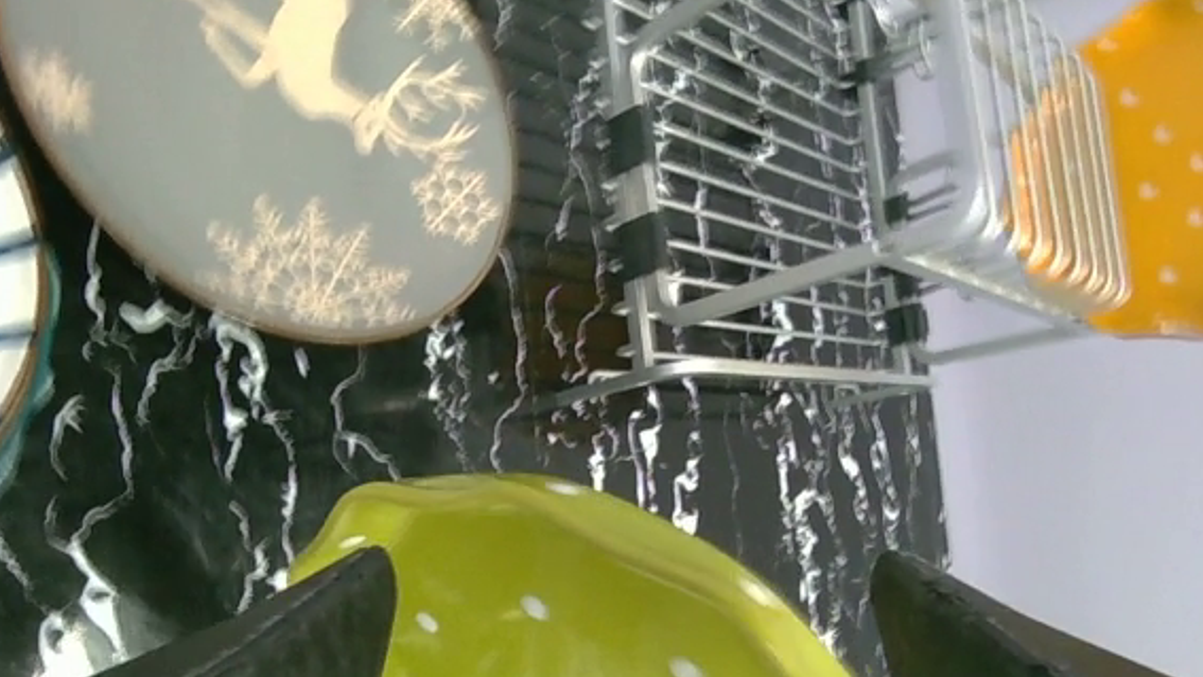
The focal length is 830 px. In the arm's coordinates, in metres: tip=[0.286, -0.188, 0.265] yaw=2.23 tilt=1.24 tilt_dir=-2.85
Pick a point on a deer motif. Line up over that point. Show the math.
Deer motif: at (291, 49)
Going straight down, the gripper lands at: (183, 599)
Error right in the picture ~ 0.006 m
Error up in the picture ~ 0.235 m
Picture right, in the arm's axes = (cos(yaw), sin(yaw)) = (cos(2.23), sin(2.23)) = (-0.612, 0.790)
Picture up, in the arm's axes = (-sin(yaw), cos(yaw)) = (-0.790, -0.612)
Move = error right * picture right + error up * picture up = 0.006 * (-0.612, 0.790) + 0.235 * (-0.790, -0.612) = (-0.189, -0.139) m
Goal = tip + move = (0.286, -0.188) + (-0.189, -0.139) = (0.097, -0.327) m
Distance to move = sqrt((-0.189)**2 + (-0.139)**2) = 0.235 m
Lined up before the move (within 0.02 m)? 0.235 >= 0.02, so no
